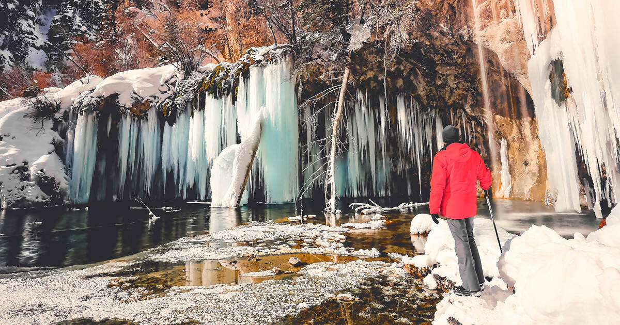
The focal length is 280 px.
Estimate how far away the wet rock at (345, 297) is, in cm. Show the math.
Endpoints: (336, 296), (359, 298)
Actual size: about 19.7 cm
Size in pixels = sqrt((359 - 336)^2 + (298 - 296)^2) = 23 px
Distance from the camera = focal length * actual size / size in pixels = 280 * 19.7 / 23 = 239.8 cm
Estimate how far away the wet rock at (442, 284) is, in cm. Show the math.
Endpoints: (432, 275), (454, 285)
Actual size: about 21.9 cm
Size in pixels = sqrt((454 - 432)^2 + (285 - 275)^2) = 24 px
Distance from the camera = focal length * actual size / size in pixels = 280 * 21.9 / 24 = 255.5 cm
